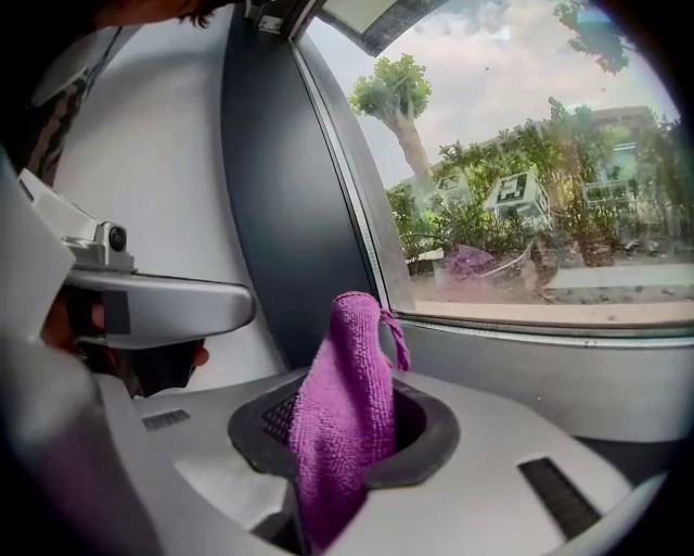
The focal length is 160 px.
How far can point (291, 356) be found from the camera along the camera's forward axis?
130mm

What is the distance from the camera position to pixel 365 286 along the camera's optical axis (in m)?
0.179

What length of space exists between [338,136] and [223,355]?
28.2cm

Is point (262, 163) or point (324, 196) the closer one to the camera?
point (262, 163)

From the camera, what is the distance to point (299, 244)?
0.139 m

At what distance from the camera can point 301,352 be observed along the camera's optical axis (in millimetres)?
135

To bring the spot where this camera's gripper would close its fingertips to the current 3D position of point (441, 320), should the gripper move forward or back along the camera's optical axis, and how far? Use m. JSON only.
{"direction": "forward", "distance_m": 0.024}

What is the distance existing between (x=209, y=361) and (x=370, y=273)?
19.2 centimetres

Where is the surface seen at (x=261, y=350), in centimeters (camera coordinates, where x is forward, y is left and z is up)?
(15.3, 8.8, -7.0)

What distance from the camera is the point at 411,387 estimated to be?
6.9cm

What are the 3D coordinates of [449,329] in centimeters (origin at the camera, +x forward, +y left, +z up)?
(11.7, -8.3, -3.7)

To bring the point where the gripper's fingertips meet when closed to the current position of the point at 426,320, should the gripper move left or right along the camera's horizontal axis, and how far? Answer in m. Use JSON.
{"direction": "right", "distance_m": 0.082}

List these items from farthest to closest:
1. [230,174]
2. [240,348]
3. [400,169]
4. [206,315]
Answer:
1. [400,169]
2. [240,348]
3. [230,174]
4. [206,315]

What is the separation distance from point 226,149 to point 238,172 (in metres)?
0.035

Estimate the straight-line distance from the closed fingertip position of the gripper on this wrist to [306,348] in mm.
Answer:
43

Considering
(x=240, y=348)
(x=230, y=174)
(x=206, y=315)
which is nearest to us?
(x=206, y=315)

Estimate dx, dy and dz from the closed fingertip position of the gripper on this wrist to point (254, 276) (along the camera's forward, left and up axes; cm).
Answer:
(1.0, 6.4, 5.8)

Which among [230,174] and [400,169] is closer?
[230,174]

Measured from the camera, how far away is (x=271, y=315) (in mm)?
123

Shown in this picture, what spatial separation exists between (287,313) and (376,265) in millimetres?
109

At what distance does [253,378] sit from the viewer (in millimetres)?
145

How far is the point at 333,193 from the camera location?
6.34 inches

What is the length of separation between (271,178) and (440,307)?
0.197m

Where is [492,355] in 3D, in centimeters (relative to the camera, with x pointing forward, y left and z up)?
(7.2, -8.5, -4.2)

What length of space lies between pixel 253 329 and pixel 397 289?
16.3 centimetres

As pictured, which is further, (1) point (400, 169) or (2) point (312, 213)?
(1) point (400, 169)

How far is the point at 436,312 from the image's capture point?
0.469 feet
